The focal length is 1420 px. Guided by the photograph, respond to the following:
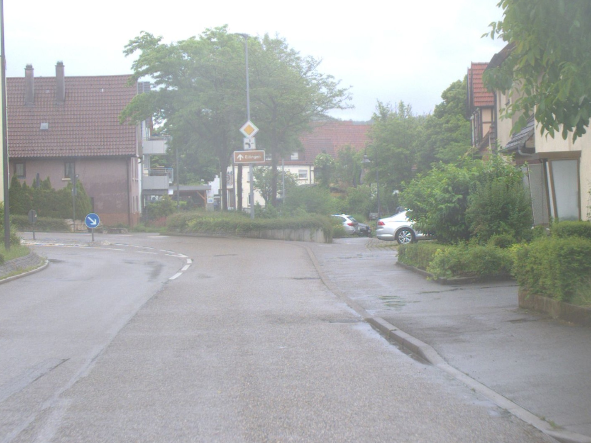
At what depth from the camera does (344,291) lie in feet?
84.7

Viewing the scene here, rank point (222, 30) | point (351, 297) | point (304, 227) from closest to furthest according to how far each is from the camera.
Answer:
1. point (351, 297)
2. point (304, 227)
3. point (222, 30)

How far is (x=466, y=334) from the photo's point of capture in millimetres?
16553

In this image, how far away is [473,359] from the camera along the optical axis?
1389cm

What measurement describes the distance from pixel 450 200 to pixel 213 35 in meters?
40.0

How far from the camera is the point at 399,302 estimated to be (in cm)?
2255

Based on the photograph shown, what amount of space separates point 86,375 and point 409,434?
14.3 ft

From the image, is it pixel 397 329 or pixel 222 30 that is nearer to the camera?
pixel 397 329

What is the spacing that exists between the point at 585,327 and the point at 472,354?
89.3 inches

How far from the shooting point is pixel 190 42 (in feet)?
217

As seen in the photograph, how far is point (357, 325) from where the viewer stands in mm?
18966

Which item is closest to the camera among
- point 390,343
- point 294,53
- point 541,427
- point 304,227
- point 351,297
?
point 541,427

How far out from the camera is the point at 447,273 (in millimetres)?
26105

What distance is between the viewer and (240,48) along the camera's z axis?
6454cm

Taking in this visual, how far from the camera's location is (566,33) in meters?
16.0

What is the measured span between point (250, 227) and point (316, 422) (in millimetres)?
49122

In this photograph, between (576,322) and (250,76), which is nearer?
(576,322)

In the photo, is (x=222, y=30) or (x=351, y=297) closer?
(x=351, y=297)

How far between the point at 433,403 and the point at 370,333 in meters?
5.93

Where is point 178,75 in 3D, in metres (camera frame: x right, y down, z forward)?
(-5.37, -6.66, 65.32)

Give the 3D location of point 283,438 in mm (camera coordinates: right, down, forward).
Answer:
(-81, 1457, 9610)

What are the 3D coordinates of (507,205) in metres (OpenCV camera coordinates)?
(4.15, -0.31, 27.96)

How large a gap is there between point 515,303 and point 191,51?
45904 millimetres
